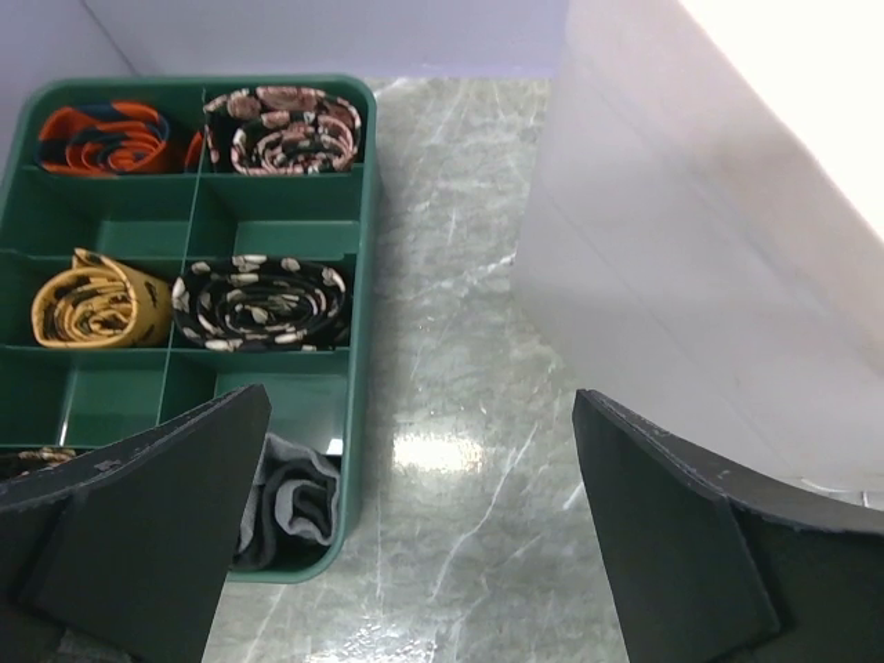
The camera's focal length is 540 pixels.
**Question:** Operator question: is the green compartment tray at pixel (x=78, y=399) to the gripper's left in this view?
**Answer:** yes

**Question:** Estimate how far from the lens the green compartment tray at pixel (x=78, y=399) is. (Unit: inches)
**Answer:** 15.1

